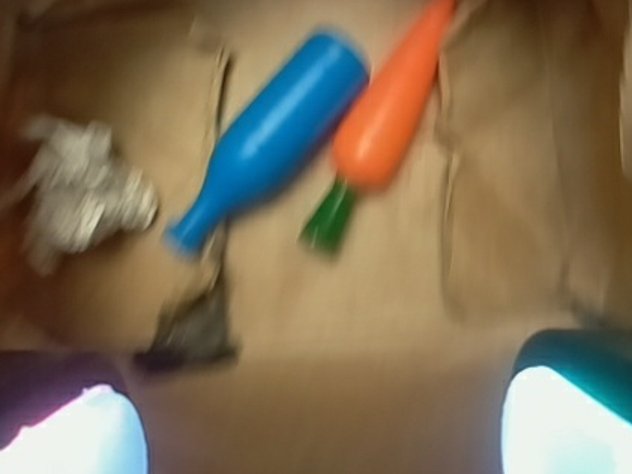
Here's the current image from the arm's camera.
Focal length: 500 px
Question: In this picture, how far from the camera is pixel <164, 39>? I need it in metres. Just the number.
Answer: 0.222

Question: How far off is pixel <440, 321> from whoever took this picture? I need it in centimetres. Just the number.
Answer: 22.7

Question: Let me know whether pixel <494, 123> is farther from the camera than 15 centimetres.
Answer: yes

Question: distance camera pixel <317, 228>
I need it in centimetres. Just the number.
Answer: 21.2

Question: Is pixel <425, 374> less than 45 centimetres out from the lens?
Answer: yes

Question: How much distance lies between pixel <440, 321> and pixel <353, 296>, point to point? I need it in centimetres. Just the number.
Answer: 4.1

